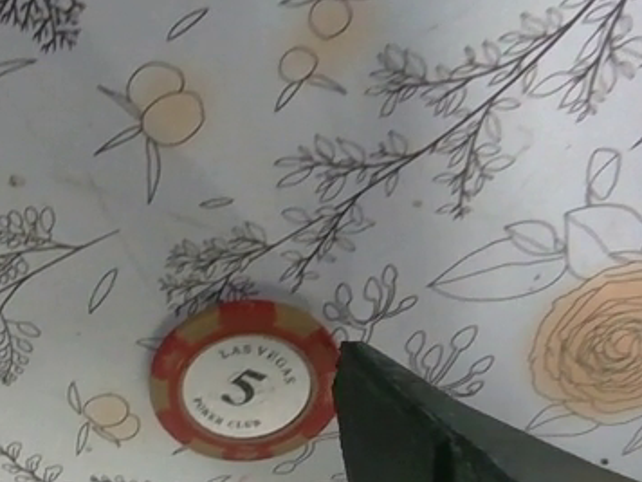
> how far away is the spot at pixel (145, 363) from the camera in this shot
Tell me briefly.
Maybe 15.5 cm.
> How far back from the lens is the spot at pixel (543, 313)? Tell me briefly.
Maybe 16.6 cm.
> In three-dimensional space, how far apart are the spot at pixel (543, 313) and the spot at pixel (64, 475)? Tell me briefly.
About 10.7 cm apart.
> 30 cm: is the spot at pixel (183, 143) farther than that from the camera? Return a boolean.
False
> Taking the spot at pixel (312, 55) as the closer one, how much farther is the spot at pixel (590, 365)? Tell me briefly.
4.3 cm behind.
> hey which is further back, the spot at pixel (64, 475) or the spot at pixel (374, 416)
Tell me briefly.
the spot at pixel (64, 475)
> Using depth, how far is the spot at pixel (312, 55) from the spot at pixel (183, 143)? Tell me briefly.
Straight line: 2.6 cm.
